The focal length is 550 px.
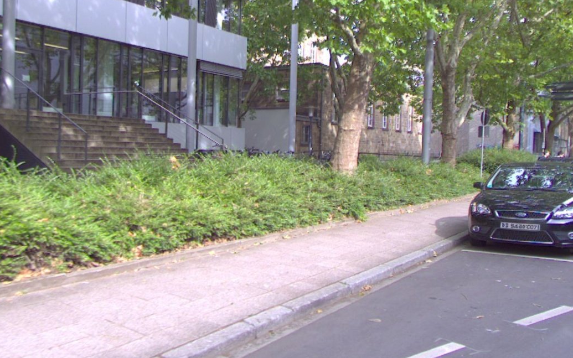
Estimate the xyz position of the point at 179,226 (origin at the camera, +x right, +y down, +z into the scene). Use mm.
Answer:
(-1369, 577, 6948)

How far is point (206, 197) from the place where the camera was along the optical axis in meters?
8.03

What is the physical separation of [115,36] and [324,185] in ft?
47.5

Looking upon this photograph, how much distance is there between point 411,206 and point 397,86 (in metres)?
31.9

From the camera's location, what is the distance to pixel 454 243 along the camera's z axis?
32.0 feet

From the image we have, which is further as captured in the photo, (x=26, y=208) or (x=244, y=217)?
(x=244, y=217)

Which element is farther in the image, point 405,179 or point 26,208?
point 405,179

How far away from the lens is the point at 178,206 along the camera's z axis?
23.3ft

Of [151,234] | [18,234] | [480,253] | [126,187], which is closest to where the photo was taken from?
[18,234]

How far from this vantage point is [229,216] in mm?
7907

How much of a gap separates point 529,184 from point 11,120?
456 inches

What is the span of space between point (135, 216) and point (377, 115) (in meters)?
47.0

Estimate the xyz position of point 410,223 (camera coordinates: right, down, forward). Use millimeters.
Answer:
(2407, 833, 11218)

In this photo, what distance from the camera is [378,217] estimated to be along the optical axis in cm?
1159

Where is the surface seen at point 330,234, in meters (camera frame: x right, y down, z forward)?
(0.70, 0.88, 9.26)

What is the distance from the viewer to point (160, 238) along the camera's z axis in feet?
21.5

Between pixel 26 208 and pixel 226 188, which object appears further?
pixel 226 188

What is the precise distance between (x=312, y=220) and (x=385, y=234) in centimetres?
124

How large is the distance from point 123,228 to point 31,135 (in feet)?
25.7

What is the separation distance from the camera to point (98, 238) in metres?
5.79

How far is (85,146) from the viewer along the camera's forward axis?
1353 centimetres

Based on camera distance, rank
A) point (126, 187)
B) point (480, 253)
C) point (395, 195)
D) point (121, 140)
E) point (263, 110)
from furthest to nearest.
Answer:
1. point (263, 110)
2. point (121, 140)
3. point (395, 195)
4. point (480, 253)
5. point (126, 187)

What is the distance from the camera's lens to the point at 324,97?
4279 centimetres
